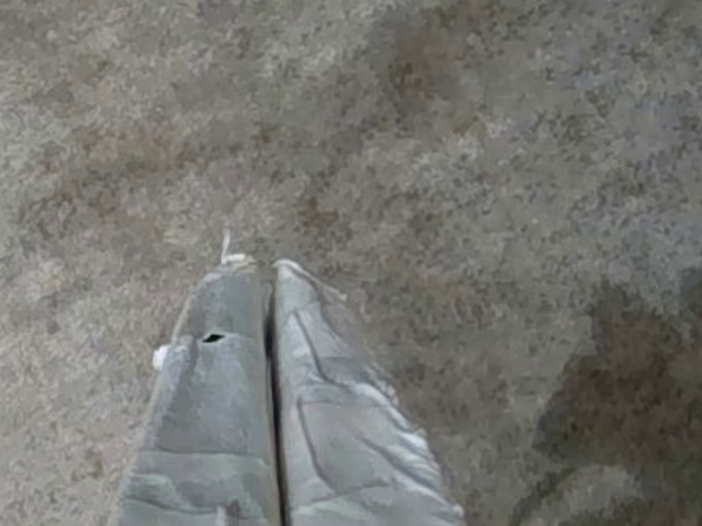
Depth reading at the spot at (150, 68)?
approx. 21.3 inches
Give me the depth of the spot at (449, 245).
approx. 22.2 inches
Estimate how far from the lens the spot at (173, 182) is.
approx. 21.3 inches
How far is the spot at (157, 190) from me, looking through this camera?
approx. 21.3 inches
What is the depth value of the spot at (544, 105)?
approx. 22.5 inches
Depth to the spot at (557, 409), please.
approx. 22.5 inches
How far back from the lens is the spot at (671, 179)?
approx. 22.8 inches
